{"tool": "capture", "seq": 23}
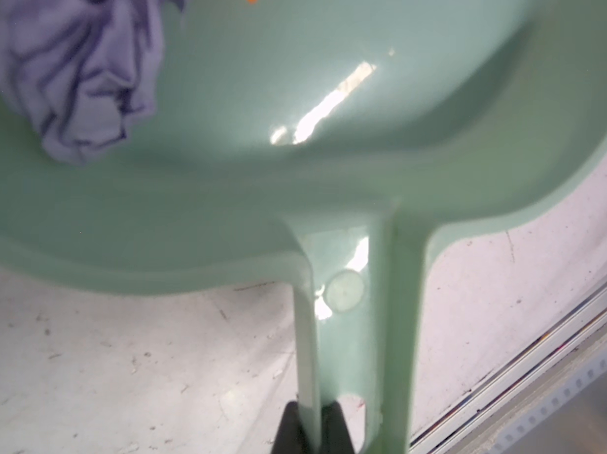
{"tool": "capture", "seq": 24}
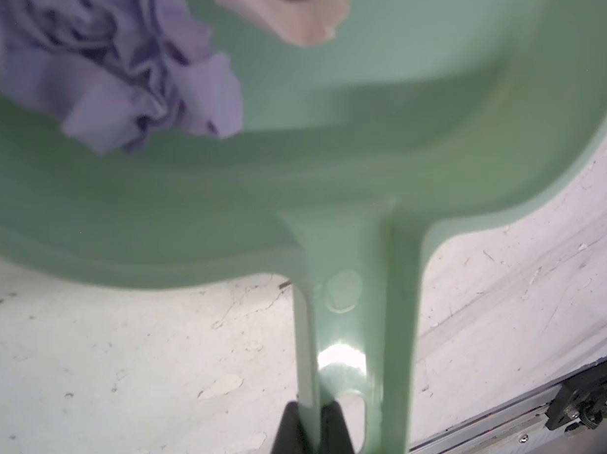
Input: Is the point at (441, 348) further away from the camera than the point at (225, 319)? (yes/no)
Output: Yes
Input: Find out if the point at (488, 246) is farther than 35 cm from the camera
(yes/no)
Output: No
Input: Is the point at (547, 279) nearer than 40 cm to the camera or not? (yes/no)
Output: Yes
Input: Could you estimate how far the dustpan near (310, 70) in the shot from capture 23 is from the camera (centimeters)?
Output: Maybe 7.6 cm.
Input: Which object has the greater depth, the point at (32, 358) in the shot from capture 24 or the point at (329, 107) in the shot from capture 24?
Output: The point at (32, 358) in the shot from capture 24 is the farther one.
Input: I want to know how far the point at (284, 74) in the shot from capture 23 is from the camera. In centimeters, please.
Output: Its depth is about 7.5 cm.
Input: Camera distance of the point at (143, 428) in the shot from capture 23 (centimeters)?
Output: Somewhere near 11.7 cm.
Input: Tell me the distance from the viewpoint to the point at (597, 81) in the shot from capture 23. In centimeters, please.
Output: I'd estimate 7.7 cm.
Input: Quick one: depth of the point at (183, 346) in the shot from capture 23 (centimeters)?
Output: Somewhere near 10.5 cm.
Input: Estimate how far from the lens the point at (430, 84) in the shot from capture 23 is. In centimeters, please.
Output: Approximately 8.5 cm.
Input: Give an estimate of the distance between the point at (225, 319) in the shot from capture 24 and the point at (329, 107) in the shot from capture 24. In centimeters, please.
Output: About 7.9 cm apart.
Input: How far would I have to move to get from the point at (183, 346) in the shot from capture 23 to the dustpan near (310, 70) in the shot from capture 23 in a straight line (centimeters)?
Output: Around 8.4 cm.
